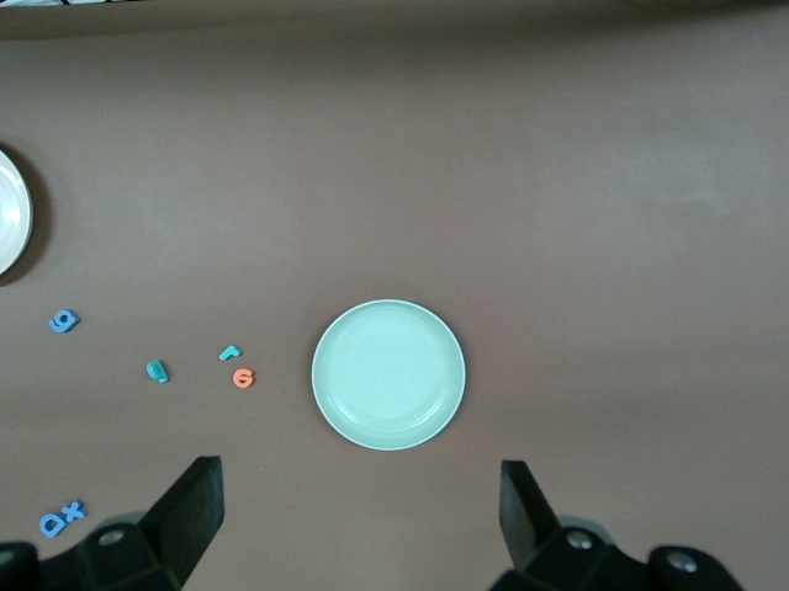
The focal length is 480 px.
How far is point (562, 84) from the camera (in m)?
0.613
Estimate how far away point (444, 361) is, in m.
0.634
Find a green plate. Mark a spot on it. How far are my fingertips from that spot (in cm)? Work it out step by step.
Where the fingertips would meet: at (366, 470), depth ≈ 16.4 cm
Green plate: at (387, 363), depth ≈ 63.7 cm
Forward = object depth − fingertip depth = 63.7 − 16.4 = 47.3 cm
Right of the fingertips ≈ -0.2 cm
Down from the fingertips ≈ 2.9 cm
Straight-line distance = √(forward² + right² + down²) = √(47.3² + (-0.2)² + 2.9²) = 47.4 cm
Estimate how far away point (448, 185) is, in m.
0.623
